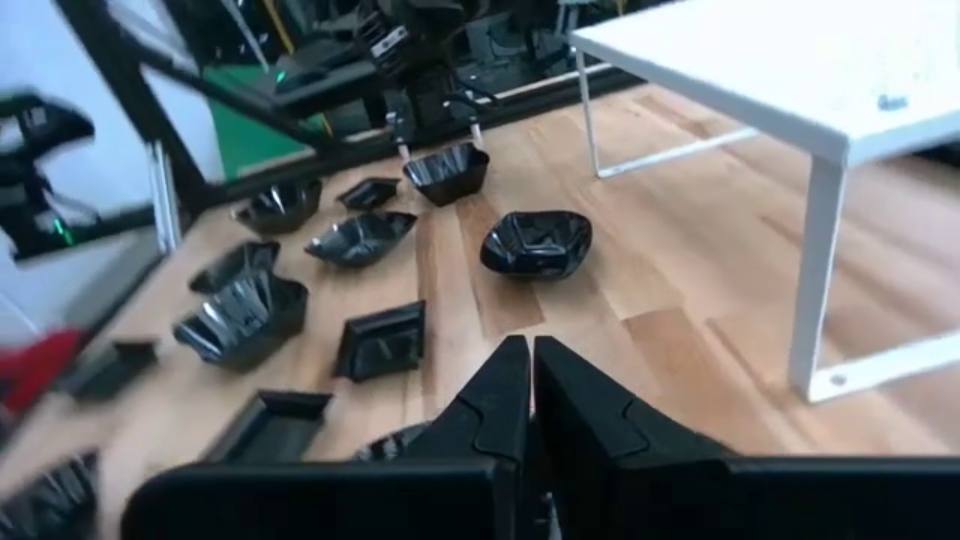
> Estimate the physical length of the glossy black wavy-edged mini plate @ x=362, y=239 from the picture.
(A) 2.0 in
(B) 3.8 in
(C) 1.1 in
(B)
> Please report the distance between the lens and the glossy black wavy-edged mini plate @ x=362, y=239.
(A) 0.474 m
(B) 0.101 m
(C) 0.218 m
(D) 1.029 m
(A)
